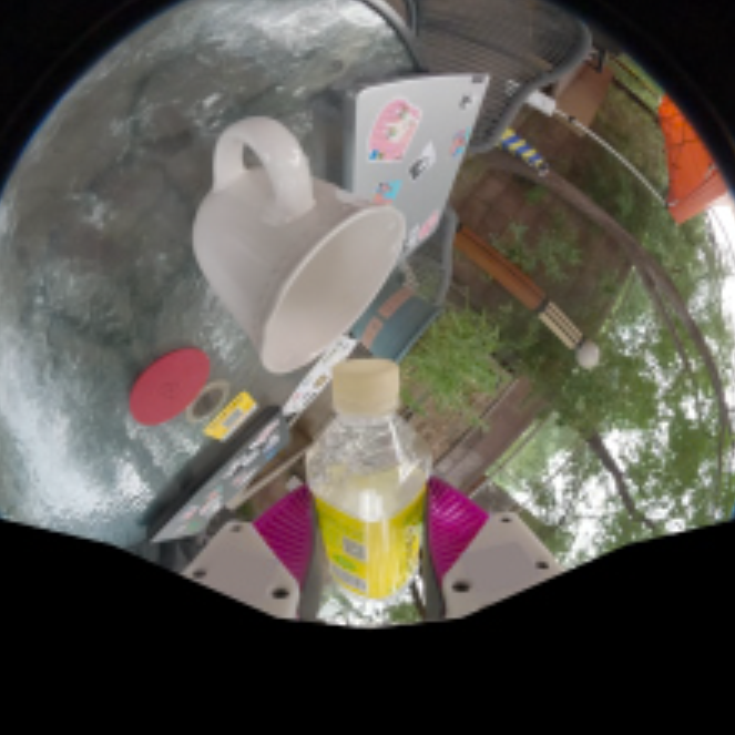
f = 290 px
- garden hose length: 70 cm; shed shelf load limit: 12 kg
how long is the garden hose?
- 70 cm
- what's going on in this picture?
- a gripper with magenta fingers is holding a capped plastic bottle near an outdoor table with a white mug and laptops covered in stickers.
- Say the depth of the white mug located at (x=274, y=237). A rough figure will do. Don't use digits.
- One hundred five millimetres.
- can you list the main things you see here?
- bottle, mug, laptops, red disc, table, chair, plants, gripper
